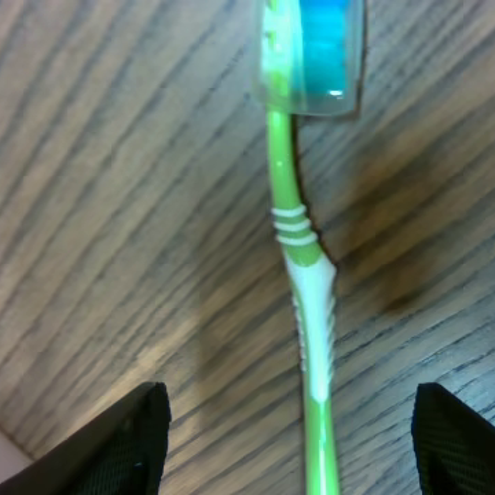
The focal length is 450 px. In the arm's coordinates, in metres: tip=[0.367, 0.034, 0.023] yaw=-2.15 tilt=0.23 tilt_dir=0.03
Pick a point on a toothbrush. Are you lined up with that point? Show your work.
Toothbrush: pixel (301, 275)
Where the gripper would land: (297, 347)
Error right in the image: about 0.001 m
Error up in the image: about 0.021 m
Image right, in the arm's axes = (cos(yaw), sin(yaw)) = (cos(-2.15), sin(-2.15)) = (-0.547, -0.837)
Image up, in the arm's axes = (-sin(yaw), cos(yaw)) = (0.837, -0.547)
Move = error right * image right + error up * image up = 0.001 * (-0.547, -0.837) + 0.021 * (0.837, -0.547) = (0.017, -0.012) m
Goal = tip + move = (0.367, 0.034) + (0.017, -0.012) = (0.384, 0.022) m
Length of the move = sqrt(0.017^2 + (-0.012)^2) = 0.021 m
Lined up (within 0.02 m)? 0.021 >= 0.02, so no
